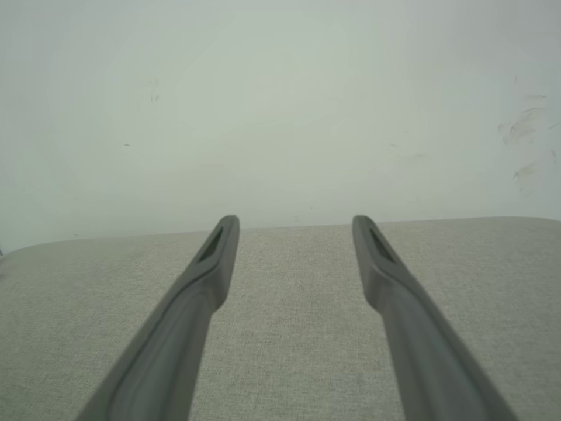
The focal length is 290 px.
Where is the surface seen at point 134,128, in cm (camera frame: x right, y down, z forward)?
(-33.7, -18.9, 66.7)

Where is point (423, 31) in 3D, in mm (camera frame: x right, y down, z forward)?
(257, -321, 488)

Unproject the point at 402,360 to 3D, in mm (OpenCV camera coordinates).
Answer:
(28, 35, 65)

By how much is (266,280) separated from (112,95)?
578mm

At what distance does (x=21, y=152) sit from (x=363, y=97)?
2.866 feet

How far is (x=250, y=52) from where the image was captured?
557 mm

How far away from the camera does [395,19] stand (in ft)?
1.609

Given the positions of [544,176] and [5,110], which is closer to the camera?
[544,176]

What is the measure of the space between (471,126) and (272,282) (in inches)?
19.26

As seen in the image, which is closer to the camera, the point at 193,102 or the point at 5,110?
the point at 193,102

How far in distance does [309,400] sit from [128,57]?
0.703 metres

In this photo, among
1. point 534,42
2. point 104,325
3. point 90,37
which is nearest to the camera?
point 104,325

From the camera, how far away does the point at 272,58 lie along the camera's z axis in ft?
1.814

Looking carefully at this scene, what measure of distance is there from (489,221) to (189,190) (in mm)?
619

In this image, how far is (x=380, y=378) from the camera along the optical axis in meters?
0.224

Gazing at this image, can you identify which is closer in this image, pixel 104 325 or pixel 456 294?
pixel 456 294

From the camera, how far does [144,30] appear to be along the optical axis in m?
0.580

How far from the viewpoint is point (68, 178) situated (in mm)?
759

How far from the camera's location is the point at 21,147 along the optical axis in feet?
2.453

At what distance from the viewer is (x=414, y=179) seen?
1.941 ft

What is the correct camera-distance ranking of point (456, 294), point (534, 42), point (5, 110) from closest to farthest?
point (456, 294) < point (534, 42) < point (5, 110)

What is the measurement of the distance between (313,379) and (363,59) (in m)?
0.530

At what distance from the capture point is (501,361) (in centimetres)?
22.0
